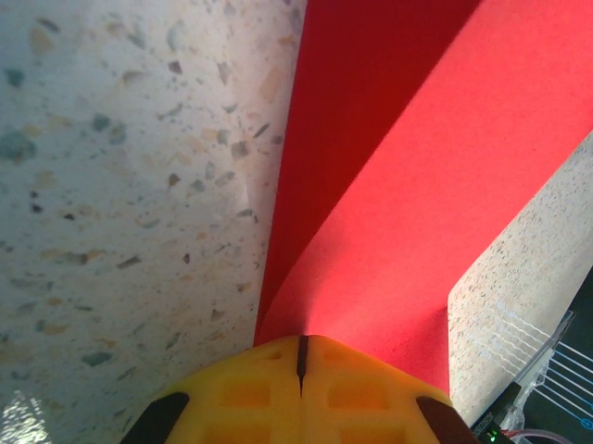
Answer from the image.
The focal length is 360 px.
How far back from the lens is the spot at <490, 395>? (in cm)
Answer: roughly 36.8 cm
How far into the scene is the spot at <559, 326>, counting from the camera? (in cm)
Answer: roughly 52.7 cm
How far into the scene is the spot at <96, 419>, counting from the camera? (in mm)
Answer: roughly 63 mm
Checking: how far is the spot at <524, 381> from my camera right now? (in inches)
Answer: roughly 18.6 in
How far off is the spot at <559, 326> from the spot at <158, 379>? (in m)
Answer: roughly 0.631 m
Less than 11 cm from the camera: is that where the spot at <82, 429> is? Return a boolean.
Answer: true
